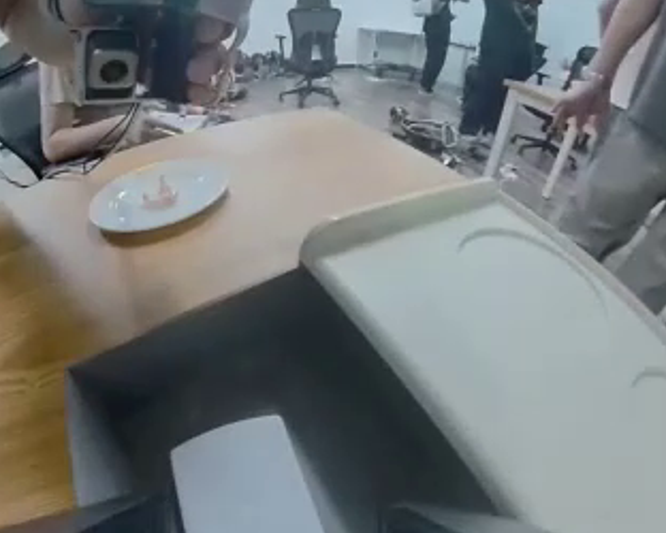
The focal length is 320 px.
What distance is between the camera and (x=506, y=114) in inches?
56.94

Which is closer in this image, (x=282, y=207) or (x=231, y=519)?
(x=231, y=519)

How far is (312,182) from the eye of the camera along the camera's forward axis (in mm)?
365

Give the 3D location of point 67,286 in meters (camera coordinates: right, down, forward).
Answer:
(-0.230, 0.006, 0.224)

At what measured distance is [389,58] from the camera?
534.3 cm

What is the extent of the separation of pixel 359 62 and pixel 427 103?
2.149 metres

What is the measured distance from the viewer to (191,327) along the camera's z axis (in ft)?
0.453

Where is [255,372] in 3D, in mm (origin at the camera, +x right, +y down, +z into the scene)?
(-44, 60, 172)

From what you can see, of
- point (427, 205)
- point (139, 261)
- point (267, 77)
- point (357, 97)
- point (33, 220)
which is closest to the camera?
point (427, 205)

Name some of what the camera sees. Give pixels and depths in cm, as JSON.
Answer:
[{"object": "open grey box", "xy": [146, 382], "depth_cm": 14.0}, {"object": "small plate", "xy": [159, 197], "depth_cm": 31.7}]

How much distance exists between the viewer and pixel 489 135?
2839 millimetres

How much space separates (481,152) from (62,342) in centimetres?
305.2

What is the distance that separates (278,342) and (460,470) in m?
0.121

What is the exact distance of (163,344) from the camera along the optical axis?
5.25 inches

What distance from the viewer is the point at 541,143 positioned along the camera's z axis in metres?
3.129

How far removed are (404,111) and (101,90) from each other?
3379mm

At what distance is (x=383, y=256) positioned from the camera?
155 mm

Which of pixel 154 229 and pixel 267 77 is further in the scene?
pixel 267 77
